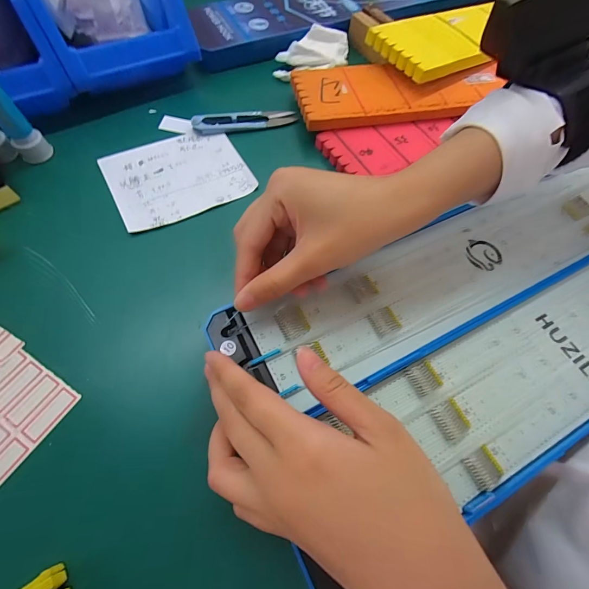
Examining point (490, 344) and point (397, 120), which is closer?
point (490, 344)

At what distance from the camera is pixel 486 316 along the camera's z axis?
23.3cm

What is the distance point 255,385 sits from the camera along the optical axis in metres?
0.162

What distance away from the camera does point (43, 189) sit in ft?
0.886

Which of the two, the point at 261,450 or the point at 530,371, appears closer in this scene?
the point at 261,450

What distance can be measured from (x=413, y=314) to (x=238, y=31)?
1.180 ft

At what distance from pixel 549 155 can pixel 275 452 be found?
228 mm

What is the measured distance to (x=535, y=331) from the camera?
23.1 cm

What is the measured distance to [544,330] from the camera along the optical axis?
0.758 ft

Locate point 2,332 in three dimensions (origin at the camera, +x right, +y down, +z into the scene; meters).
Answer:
(-0.195, 0.025, 0.211)

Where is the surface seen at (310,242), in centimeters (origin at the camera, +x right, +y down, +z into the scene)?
(0.9, -3.1, 18.5)

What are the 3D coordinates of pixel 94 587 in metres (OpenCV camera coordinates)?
(-0.102, 0.149, 0.161)

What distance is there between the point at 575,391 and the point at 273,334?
206 mm

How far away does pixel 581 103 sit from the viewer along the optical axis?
0.184 metres

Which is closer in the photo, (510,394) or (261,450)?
(261,450)

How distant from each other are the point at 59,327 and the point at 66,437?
74 mm

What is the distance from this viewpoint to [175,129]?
30.6 cm

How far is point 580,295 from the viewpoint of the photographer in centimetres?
24.7

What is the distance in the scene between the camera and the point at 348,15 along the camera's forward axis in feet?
1.247

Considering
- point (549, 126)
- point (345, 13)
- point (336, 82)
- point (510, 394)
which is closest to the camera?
point (549, 126)

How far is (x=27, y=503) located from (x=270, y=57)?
0.449 m

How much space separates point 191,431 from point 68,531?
0.075 m

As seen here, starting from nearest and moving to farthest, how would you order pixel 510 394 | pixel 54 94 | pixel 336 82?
1. pixel 510 394
2. pixel 54 94
3. pixel 336 82
